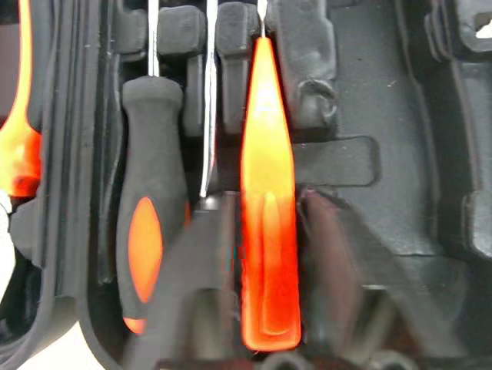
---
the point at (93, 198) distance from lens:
4.1 inches
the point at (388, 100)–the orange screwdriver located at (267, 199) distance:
2.5 inches
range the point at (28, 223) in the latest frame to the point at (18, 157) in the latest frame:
1.0 inches
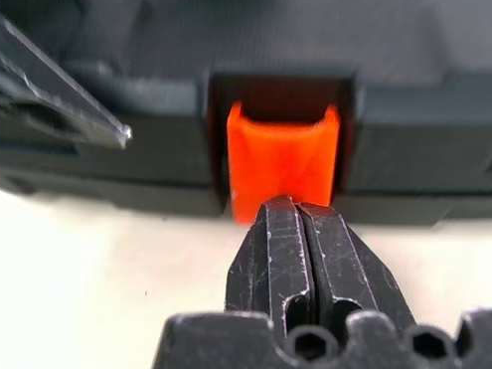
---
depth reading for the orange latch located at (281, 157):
3.8 inches
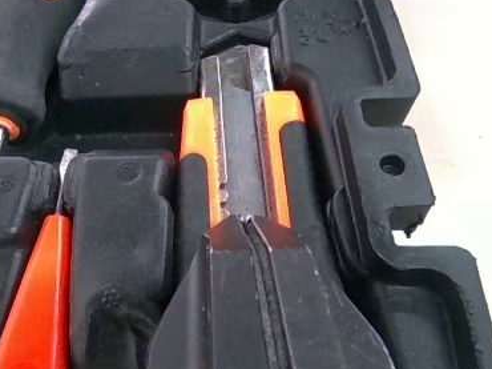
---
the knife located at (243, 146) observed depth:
4.7 inches
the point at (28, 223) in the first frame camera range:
4.3 inches
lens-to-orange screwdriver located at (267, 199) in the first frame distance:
3.7 inches
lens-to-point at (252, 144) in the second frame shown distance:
3.8 inches
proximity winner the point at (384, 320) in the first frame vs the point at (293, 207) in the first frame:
The point at (384, 320) in the first frame
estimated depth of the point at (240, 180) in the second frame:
4.2 inches
